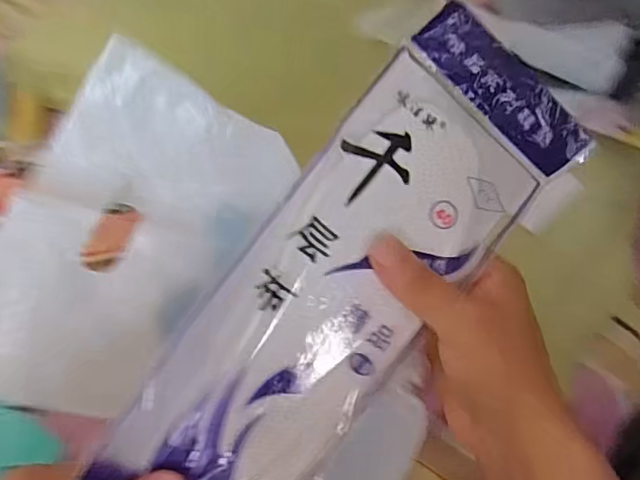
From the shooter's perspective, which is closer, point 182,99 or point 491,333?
point 491,333

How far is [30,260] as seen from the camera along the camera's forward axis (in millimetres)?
302

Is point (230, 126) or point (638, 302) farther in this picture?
point (638, 302)

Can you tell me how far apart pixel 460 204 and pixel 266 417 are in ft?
0.443

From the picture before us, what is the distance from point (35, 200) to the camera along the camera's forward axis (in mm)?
300

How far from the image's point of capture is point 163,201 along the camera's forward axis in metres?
0.336

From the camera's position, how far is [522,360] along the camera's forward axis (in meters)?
0.233

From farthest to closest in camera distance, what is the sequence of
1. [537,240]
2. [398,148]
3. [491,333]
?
[537,240] > [398,148] > [491,333]

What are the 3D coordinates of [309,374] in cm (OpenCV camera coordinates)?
(-0.4, 6.1, 24.3)

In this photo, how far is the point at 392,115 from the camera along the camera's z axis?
254 millimetres

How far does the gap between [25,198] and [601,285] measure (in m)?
0.405

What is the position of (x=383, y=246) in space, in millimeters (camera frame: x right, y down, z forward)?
(30, 3, 245)

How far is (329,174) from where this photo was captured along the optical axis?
0.248 m

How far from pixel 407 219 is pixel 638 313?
0.972ft

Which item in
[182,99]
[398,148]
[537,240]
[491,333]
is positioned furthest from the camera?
[537,240]

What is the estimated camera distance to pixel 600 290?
1.377 ft

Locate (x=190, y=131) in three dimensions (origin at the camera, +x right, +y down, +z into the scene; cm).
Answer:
(-7.1, -6.1, 32.6)

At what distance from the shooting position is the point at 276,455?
0.238 m

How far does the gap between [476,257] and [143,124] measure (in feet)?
0.642

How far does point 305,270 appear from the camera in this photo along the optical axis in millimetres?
245

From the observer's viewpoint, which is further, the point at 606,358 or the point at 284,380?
the point at 606,358

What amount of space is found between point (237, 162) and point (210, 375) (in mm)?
145

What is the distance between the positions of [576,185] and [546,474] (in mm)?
263
